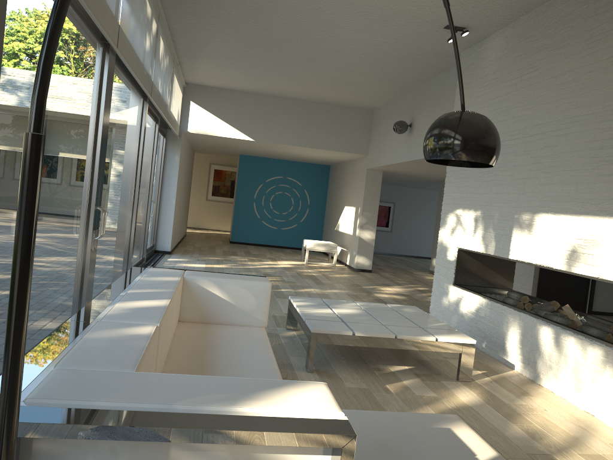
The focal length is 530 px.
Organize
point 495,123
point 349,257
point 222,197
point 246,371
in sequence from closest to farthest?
1. point 246,371
2. point 495,123
3. point 349,257
4. point 222,197

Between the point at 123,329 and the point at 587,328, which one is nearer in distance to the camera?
the point at 123,329

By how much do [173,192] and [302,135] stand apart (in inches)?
100

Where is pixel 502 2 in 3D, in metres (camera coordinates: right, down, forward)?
(1.68, -1.88, 4.54)

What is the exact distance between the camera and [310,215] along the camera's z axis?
13357 millimetres

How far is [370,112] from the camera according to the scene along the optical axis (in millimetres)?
9948

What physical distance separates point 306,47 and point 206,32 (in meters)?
1.20

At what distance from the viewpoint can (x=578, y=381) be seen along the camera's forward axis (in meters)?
3.59

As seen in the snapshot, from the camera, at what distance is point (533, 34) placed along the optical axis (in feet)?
15.0

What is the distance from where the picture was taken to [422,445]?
1.83 meters

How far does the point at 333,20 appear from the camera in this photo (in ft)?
17.7

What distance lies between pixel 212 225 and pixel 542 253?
1351 centimetres

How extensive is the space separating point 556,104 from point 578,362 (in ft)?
6.41

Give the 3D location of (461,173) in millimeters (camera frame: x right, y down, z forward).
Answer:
(1653, -531, 5670)

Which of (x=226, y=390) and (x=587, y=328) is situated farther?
(x=587, y=328)

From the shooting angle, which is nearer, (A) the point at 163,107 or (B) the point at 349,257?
(A) the point at 163,107

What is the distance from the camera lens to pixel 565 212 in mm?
3911

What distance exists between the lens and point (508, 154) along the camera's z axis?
477cm

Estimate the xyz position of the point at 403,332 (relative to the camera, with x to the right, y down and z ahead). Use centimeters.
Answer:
(71, 80, 386)

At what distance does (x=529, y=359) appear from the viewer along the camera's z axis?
13.6 ft

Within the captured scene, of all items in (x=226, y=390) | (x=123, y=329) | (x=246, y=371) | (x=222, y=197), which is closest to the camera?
(x=226, y=390)

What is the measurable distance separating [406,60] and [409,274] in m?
5.07

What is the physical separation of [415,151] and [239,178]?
6344 millimetres
